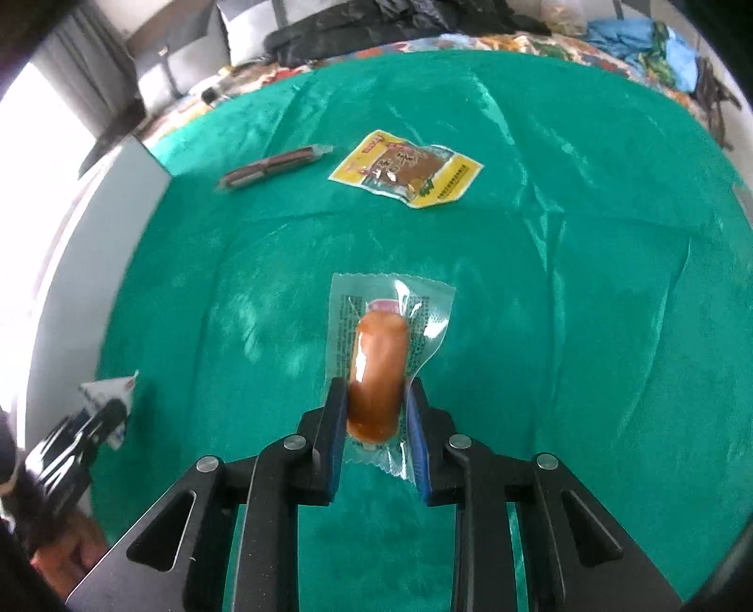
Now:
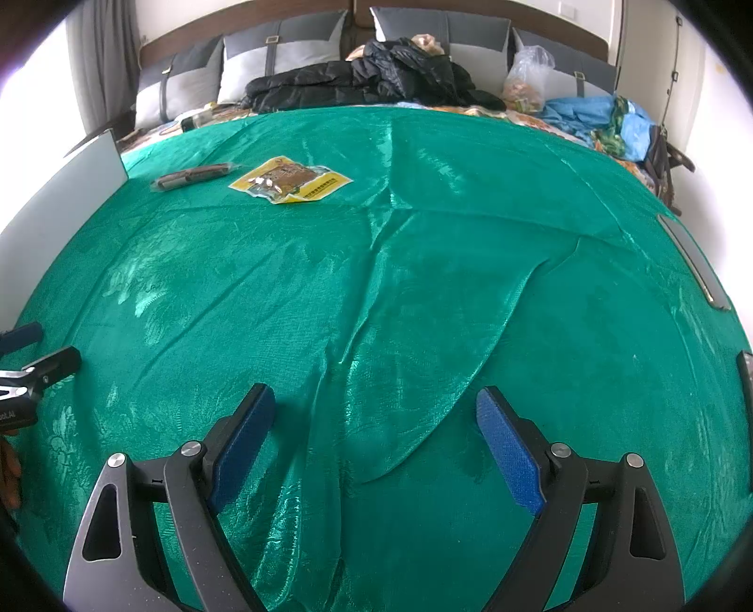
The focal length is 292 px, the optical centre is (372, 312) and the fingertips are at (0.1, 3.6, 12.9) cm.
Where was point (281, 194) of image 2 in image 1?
[414, 192]
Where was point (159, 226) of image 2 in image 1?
[256, 244]
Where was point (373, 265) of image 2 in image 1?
[554, 296]
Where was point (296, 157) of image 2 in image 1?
[397, 130]
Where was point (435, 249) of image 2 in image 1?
[597, 270]
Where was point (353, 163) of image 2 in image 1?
[469, 138]
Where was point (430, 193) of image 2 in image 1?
[569, 185]
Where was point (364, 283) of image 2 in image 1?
[550, 321]
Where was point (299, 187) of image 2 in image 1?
[431, 180]
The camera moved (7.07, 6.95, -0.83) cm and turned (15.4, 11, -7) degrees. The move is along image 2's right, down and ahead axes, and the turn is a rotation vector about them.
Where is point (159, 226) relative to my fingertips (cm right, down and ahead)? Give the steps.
Match in image 1: (256, 244)
Lens distortion: too large to triangulate
Estimated depth ≈ 20.7 cm
Right of the camera ≈ -19.6 cm
Down from the camera ≈ -7.9 cm
From the fingertips = (right, down, depth) - fingertips = (-19.6, -7.9, 20.7) - (0.1, 3.6, 12.9) = (-19.7, -11.5, 7.8) cm
Would the fingertips close on that exact spot? no
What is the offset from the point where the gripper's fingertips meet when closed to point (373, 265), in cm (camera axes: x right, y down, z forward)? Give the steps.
Match in image 1: (554, 296)
Lens distortion: large, but it mostly cancels out here
Without the rotation = (554, 296) rotated by (-15.4, -11, 7) degrees = (484, 391)
Disparity in y = 391 - 265 = 126 px
Pixels from centre = 391 - 312 = 79 px
Depth = (focal length × move down - pixels from centre × move ahead) / disparity = (292 × 6.95 - 79 × (-0.83)) / 126 = (2029.4 - (-65.57)) / 126 = 2094.97 / 126 = 16.6 cm
Right of the camera = (x - centre x) × depth / focal length = (373 - 372) × 16.6 / 292 = 0.1 cm
Down from the camera = (y - centre y) × depth / focal length = (265 - 312) × 16.6 / 292 = -2.7 cm
From the fingertips = (right, down, depth) - fingertips = (0.1, -2.7, 16.6) - (0.1, 3.6, 12.9) = (0.0, -6.3, 3.7) cm
Would the fingertips close on that exact spot? no
